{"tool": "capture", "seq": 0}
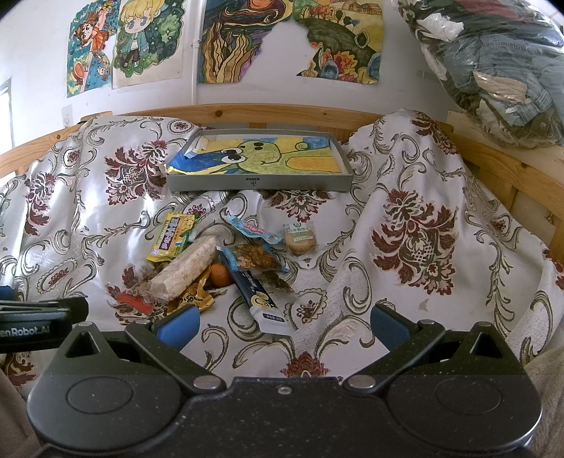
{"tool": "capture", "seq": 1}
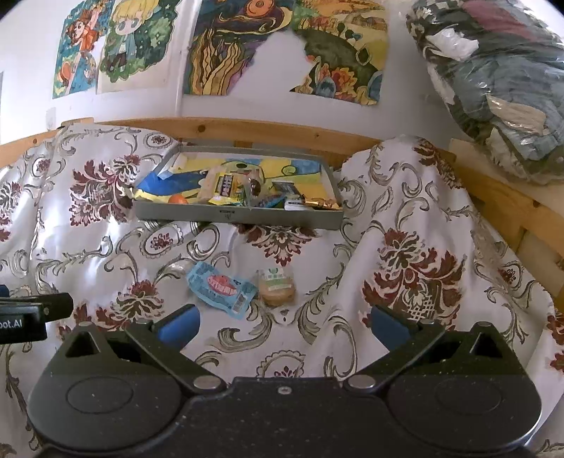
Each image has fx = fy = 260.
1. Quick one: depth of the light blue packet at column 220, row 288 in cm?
33.3 centimetres
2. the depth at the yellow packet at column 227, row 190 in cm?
41.7 centimetres
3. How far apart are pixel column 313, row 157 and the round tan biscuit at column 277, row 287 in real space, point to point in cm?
38.6 centimetres
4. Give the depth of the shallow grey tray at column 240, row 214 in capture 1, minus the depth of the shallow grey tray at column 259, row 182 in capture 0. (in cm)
-6.1 centimetres
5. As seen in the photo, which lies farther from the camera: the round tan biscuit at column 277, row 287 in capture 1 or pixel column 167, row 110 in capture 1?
Pixel column 167, row 110 in capture 1
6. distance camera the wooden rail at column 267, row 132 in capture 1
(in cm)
59.9 centimetres
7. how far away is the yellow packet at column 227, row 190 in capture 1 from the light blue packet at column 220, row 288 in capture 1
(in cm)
16.8 centimetres
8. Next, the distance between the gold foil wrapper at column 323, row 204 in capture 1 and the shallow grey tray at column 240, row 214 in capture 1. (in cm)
12.9 centimetres
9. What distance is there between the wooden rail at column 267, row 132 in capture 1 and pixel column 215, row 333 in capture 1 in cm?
49.1 centimetres
